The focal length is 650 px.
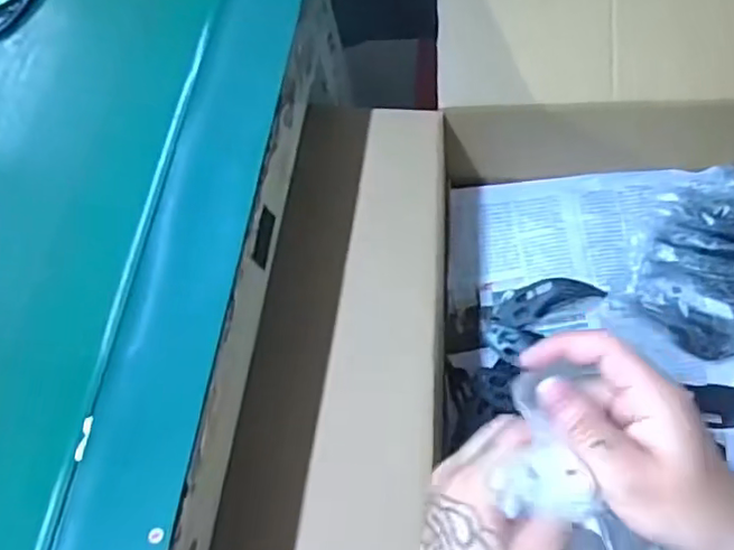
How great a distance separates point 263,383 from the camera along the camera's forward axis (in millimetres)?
399

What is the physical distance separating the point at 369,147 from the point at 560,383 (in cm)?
27.2

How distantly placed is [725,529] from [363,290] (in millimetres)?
264

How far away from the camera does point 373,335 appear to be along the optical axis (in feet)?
1.499

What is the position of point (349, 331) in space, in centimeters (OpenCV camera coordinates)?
(-1.0, 3.7, 46.0)

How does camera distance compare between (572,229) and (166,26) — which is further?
(572,229)

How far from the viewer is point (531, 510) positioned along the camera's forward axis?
0.333 meters

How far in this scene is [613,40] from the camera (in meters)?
0.502

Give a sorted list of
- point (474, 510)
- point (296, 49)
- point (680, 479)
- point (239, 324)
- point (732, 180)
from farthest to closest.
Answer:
point (732, 180)
point (296, 49)
point (239, 324)
point (474, 510)
point (680, 479)

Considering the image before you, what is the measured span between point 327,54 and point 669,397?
1.128 feet

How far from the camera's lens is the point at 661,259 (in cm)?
56.4

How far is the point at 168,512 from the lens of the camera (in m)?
0.314

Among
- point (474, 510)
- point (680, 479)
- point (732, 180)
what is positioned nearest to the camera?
point (680, 479)

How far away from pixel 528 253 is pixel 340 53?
0.833 feet

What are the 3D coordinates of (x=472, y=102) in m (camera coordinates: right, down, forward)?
(0.090, -0.146, 0.528)

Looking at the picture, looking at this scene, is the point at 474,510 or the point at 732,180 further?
the point at 732,180

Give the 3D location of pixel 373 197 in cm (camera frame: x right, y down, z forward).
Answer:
(0.8, -6.1, 49.8)

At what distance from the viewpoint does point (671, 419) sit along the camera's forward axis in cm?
30.0

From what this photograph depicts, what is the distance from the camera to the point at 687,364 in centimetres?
55.5

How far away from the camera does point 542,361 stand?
32.4cm

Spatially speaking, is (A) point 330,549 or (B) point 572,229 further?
(B) point 572,229

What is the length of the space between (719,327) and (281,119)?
399 mm

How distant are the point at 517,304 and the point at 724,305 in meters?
0.185
